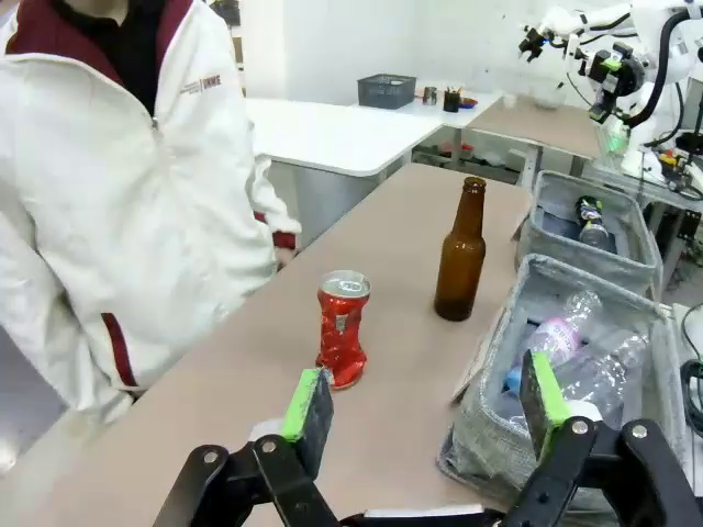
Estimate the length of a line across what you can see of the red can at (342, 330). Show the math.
Actual size ≈ 13.0 cm
Edge pixels: (342, 388), (344, 270)
Size in pixels = √((344 − 342)² + (388 − 270)²) = 118 px
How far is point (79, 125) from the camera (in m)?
0.331
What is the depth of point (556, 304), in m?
0.490
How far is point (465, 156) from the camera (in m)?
2.932
